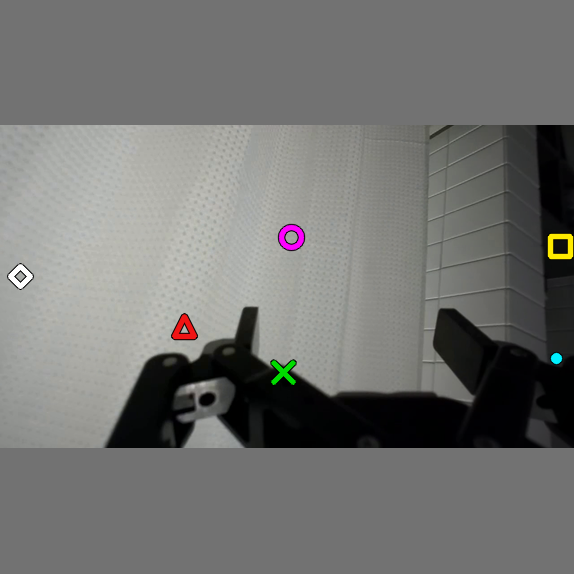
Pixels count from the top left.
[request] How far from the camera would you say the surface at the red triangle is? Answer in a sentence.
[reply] From where the picture was taken, the surface at the red triangle is about 17.9 in away.
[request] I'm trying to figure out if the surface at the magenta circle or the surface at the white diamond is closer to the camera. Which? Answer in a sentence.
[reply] Comparing the surface at the magenta circle with the surface at the white diamond, the nearer to the camera is the surface at the white diamond.
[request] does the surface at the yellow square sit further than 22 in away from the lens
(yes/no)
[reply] Yes.
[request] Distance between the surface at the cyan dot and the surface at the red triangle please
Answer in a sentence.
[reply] Measured in 3D, the distance from the surface at the cyan dot to the surface at the red triangle is 49.5 in.
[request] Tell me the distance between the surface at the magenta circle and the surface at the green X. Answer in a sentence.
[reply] The vector from the surface at the magenta circle to the surface at the green X has a length of 19.9 in.
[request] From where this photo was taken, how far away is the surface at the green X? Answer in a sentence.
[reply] The distance between the lens and the surface at the green X is 3.8 in.
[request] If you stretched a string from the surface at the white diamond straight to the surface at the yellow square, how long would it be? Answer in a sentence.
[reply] The surface at the white diamond and the surface at the yellow square are 56.7 in apart.
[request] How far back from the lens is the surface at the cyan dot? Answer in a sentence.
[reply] The surface at the cyan dot lies at roughly 43.9 in from the camera.
